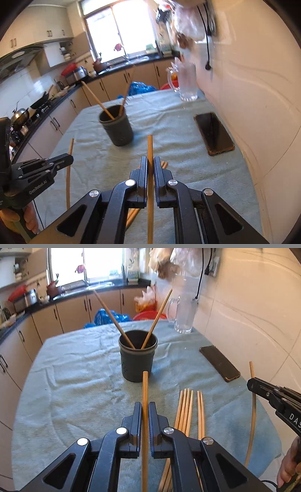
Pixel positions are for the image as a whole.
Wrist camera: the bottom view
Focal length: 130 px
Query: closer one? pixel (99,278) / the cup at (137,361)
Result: Comparing pixel (99,278) with the cup at (137,361), the nearer to the camera is the cup at (137,361).
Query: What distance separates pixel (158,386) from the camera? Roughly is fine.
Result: Pixel (158,386) appears at a camera distance of 30 centimetres.
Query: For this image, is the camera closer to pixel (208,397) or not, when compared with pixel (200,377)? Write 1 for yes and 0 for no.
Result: 1
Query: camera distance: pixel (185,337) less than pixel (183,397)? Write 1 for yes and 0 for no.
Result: 0
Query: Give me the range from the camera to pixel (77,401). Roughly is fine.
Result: The distance from the camera to pixel (77,401) is 24 centimetres.
